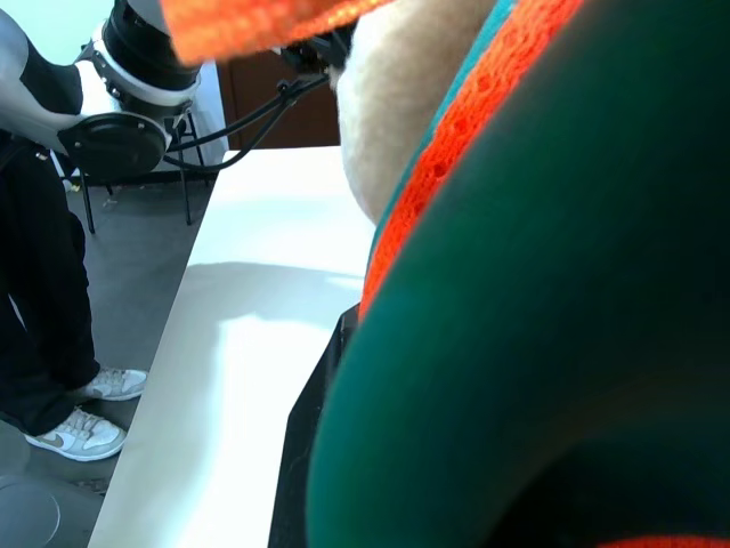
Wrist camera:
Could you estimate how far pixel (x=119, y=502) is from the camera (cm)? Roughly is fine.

In camera coordinates, pixel (x=119, y=502) has a depth of 25 cm.

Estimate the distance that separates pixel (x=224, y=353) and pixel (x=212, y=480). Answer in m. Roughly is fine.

Straight-line distance, pixel (x=224, y=353) to pixel (x=212, y=480): 0.10 m.

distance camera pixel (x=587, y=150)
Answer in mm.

Looking through the camera, pixel (x=587, y=150) is about 52 mm away.

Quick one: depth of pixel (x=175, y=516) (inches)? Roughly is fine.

Relative to the camera, pixel (x=175, y=516) sits at a depth of 10 in.

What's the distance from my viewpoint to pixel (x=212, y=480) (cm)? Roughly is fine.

The range from the camera to pixel (x=212, y=480) is 26 cm.

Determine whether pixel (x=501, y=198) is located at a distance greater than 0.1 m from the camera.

No

